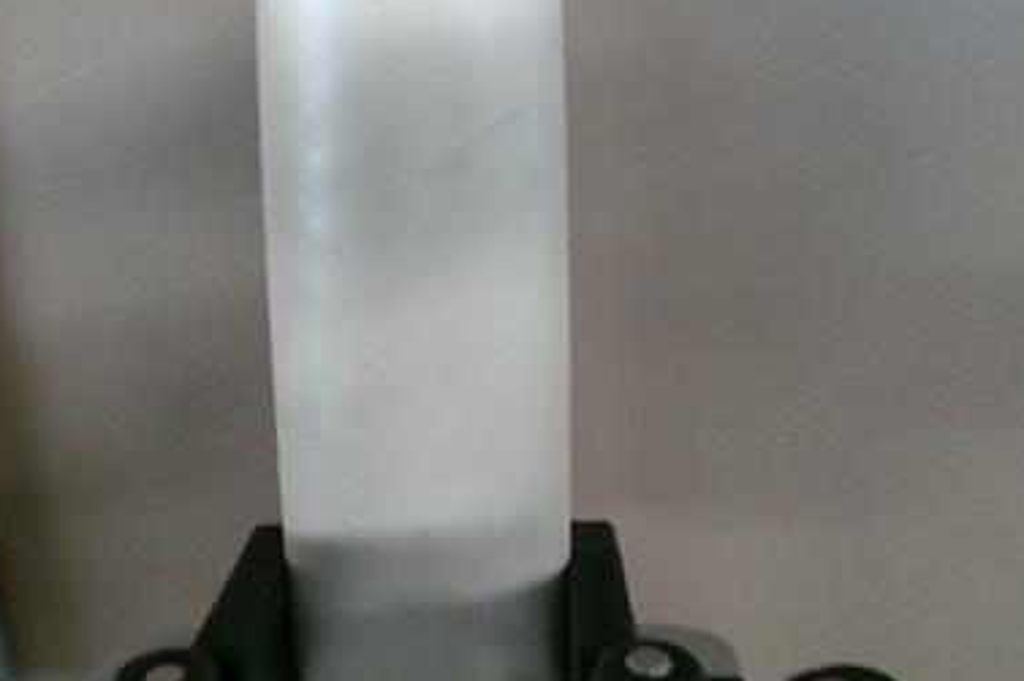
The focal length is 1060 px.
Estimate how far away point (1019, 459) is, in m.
0.24
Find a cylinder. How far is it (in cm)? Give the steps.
Location: (414, 96)
Edge pixels: (274, 361), (565, 353)
Size in pixels = sqrt((565 - 274)^2 + (361 - 353)^2) = 291 px
True size: about 3.6 cm
Depth = focal length * true size / size in pixels = 1060 * 3.6 / 291 = 13.1 cm
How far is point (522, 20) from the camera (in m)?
0.12
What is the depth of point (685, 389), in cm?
25.2
